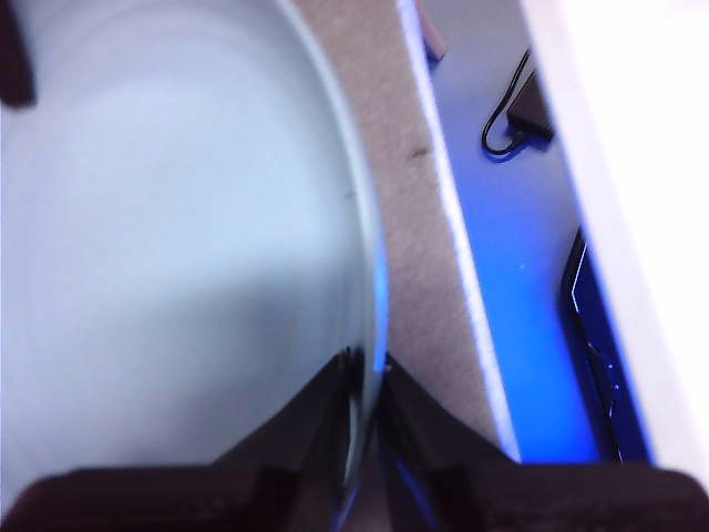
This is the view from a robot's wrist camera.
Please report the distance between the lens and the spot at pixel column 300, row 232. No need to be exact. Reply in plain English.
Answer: It's roughly 18 cm from the lens.
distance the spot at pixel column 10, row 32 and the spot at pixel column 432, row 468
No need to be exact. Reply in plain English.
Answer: It comes to 22 cm.
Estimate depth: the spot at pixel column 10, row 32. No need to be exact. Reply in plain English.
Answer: That's 19 cm.
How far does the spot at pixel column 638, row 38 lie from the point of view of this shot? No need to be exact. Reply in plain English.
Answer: 22 cm or so.
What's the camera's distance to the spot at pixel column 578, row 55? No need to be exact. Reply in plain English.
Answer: About 22 cm from the camera.
